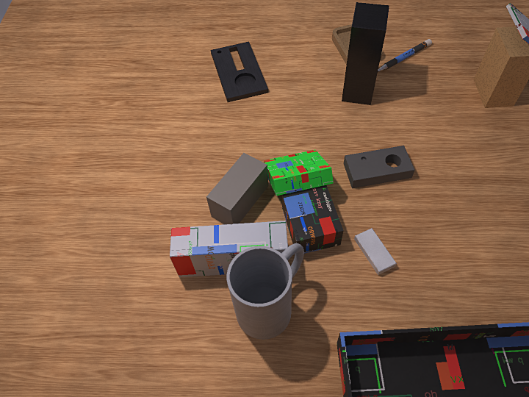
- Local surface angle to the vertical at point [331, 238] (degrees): 0°
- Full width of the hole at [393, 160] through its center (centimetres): 2.2 cm
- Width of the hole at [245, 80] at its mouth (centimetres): 3.4 cm
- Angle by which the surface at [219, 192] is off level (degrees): 0°
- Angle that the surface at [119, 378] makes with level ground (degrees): 0°
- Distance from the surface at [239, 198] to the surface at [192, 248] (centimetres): 9.1 cm
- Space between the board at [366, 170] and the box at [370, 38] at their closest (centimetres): 9.9 cm
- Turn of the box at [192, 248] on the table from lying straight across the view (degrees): 3°
